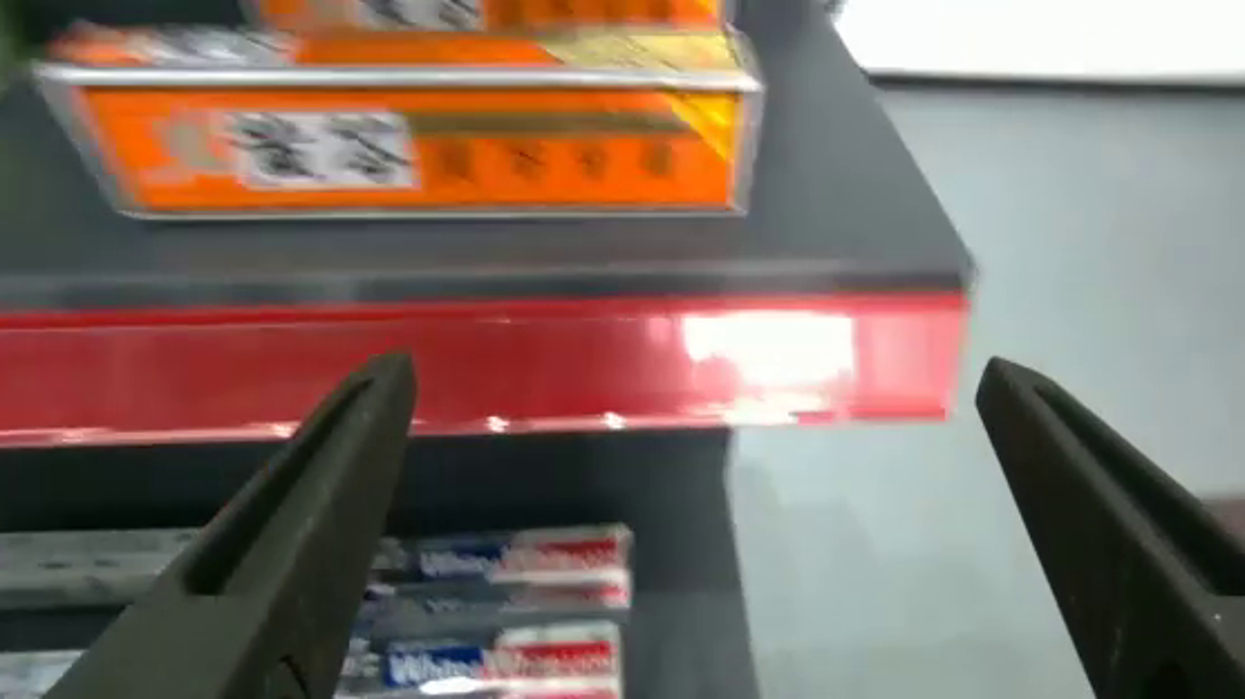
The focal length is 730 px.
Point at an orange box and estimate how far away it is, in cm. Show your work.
Position in the image: (233, 126)
Opposite edges: (63, 122), (757, 126)
Size in the image = √((757 - 63)² + (126 - 122)²) = 694 px
Physical size ≈ 20.0 cm
Depth = focal length · physical size / size in the image = 730 · 20.0 / 694 = 21.0 cm
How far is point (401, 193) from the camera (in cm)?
23.0
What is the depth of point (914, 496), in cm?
130.2
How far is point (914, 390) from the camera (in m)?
0.236
